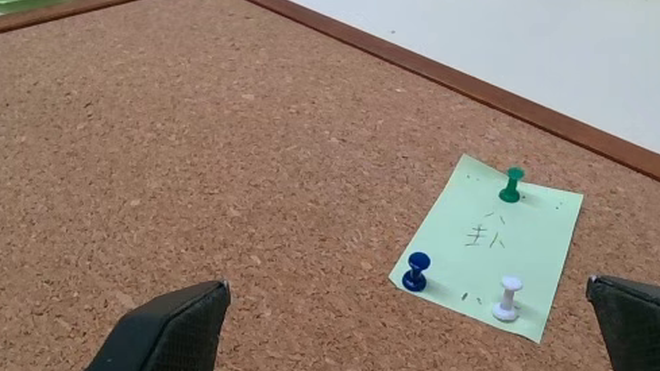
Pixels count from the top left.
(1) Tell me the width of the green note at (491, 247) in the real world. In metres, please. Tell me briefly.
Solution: 0.051 m
